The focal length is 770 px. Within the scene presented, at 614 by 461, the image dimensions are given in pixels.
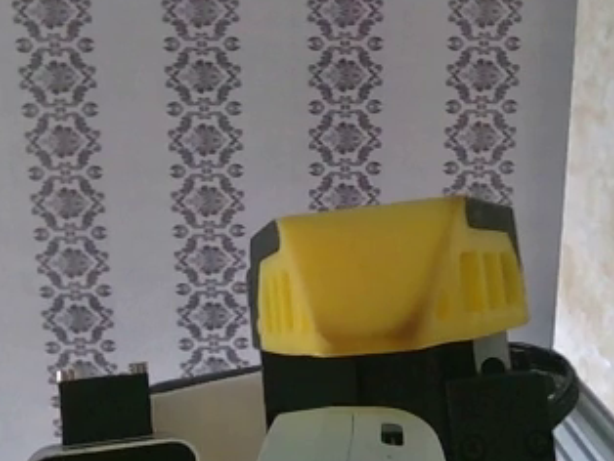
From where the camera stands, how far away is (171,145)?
0.748 meters

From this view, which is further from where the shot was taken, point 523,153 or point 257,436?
point 523,153

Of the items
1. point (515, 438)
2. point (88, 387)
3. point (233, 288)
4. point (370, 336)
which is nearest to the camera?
point (370, 336)

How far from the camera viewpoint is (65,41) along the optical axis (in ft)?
2.373

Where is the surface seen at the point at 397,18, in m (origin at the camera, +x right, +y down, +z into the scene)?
(0.087, -0.202, 0.725)

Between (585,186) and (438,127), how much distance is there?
157mm

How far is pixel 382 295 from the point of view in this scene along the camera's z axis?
124mm

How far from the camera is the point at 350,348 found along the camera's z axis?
0.119 m

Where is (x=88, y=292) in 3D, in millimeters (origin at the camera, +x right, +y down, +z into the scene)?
(-220, 62, 780)

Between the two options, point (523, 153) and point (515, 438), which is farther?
point (523, 153)

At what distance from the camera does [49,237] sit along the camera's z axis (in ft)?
2.513

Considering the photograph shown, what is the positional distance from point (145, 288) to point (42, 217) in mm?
122

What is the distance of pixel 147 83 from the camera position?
734 mm

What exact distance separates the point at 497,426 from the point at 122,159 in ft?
2.075

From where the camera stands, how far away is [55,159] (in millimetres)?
748

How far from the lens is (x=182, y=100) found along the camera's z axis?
738 mm

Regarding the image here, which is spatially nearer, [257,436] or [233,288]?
[257,436]

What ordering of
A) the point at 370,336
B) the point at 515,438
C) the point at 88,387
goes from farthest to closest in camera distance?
the point at 88,387 → the point at 515,438 → the point at 370,336

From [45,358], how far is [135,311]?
10.8cm

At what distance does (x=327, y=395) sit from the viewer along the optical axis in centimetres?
17.4

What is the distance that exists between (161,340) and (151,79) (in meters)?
0.265

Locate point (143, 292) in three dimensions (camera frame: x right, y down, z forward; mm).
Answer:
(-165, 63, 781)

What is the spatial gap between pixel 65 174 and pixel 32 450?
0.995ft
